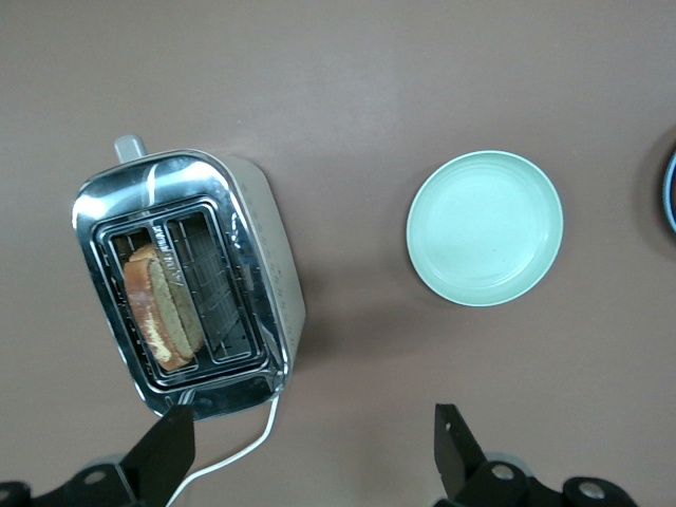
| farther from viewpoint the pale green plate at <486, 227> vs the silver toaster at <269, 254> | The pale green plate. |
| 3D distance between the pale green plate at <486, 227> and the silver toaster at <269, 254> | 30 centimetres. |
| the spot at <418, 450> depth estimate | 61 centimetres. |
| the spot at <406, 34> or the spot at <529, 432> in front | The spot at <406, 34>. |
